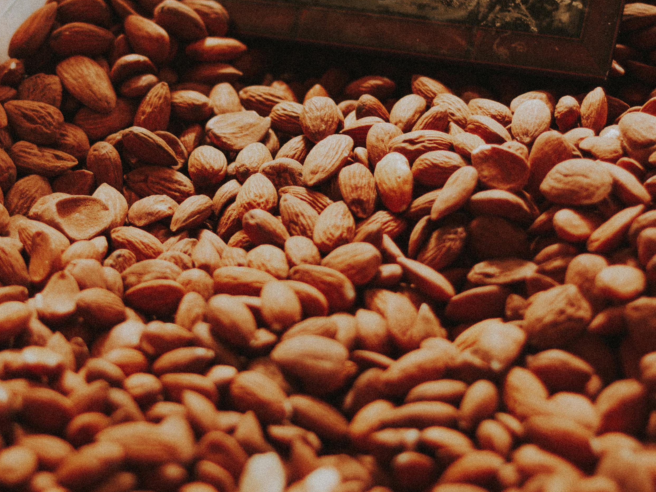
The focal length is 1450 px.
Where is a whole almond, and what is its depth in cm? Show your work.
Location: (74, 215)
Edges: (31, 208), (124, 214)
Size in pixels = √((124 − 31)² + (214 − 208)²) = 93 px
Actual size ≈ 2.5 cm
Distance from the camera = focal length × actual size / size in pixels = 1450 × 2.5 / 93 = 39.0 cm
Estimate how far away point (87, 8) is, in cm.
43.6
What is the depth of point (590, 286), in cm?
34.6
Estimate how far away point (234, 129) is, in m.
0.409
